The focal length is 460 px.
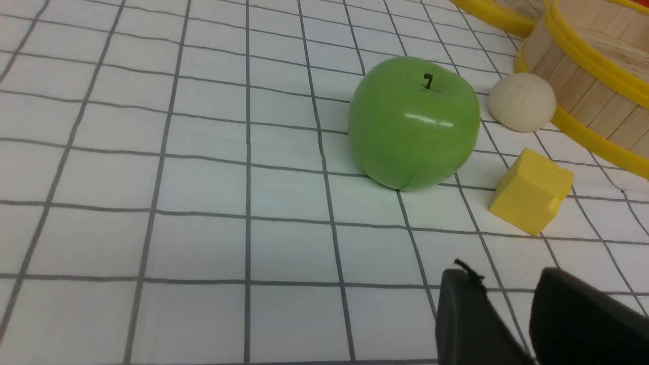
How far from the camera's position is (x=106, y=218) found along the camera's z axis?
221 millimetres

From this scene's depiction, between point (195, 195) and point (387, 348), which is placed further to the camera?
point (195, 195)

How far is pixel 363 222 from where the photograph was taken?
0.263 m

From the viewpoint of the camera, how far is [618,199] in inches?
13.77

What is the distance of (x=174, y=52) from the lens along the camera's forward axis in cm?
32.4

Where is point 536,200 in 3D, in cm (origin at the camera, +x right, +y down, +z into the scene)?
(12.7, 0.8, 28.0)

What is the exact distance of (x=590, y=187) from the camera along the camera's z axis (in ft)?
1.150

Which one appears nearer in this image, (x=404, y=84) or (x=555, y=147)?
(x=404, y=84)

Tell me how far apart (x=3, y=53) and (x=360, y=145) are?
0.224 metres

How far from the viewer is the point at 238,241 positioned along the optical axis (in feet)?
0.759

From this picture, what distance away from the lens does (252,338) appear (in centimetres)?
19.9

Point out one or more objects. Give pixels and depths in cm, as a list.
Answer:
- checked cloth [152,228]: 22.4 cm

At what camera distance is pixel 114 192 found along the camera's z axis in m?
0.232

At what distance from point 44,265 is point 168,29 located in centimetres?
20.8

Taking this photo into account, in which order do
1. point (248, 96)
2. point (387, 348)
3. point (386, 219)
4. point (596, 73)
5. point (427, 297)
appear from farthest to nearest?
point (596, 73) → point (248, 96) → point (386, 219) → point (427, 297) → point (387, 348)

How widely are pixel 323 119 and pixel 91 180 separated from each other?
15.2 centimetres

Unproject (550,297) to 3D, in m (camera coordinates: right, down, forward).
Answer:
(0.050, 0.025, 0.104)

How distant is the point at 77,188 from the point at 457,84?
0.211m
